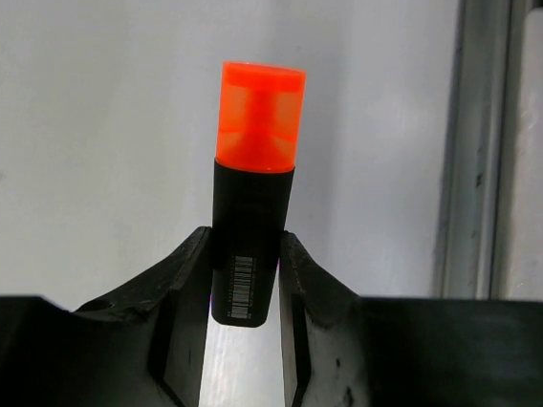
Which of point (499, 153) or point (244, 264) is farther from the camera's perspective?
point (499, 153)

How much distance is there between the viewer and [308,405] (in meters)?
0.069

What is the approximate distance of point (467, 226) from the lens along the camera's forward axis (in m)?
0.323

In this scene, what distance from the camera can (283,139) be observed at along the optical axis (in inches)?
4.71

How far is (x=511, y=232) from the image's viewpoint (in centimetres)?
31.9

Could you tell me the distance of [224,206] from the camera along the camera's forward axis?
130mm

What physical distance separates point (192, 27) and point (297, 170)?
0.154 meters

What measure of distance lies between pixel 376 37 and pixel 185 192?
0.695ft

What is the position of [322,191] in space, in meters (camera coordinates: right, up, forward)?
(0.043, 0.010, 0.319)

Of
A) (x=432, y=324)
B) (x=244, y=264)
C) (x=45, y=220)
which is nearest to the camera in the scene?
(x=432, y=324)

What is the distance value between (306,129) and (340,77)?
54 millimetres

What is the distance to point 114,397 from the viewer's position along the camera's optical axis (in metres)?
0.059

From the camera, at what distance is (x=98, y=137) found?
1.031 feet

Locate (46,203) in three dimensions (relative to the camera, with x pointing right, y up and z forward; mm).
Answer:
(-191, 0, 311)

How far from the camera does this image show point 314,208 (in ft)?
1.044

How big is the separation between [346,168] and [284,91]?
21.7cm

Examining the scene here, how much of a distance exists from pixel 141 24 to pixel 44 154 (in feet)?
0.458

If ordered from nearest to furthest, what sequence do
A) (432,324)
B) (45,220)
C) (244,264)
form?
1. (432,324)
2. (244,264)
3. (45,220)

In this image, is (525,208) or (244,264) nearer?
(244,264)

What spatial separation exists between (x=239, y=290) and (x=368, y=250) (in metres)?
0.196

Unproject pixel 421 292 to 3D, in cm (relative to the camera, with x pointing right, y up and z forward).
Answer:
(12.6, -7.5, 32.0)

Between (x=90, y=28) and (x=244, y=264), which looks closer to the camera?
(x=244, y=264)

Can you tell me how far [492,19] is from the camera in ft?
1.093
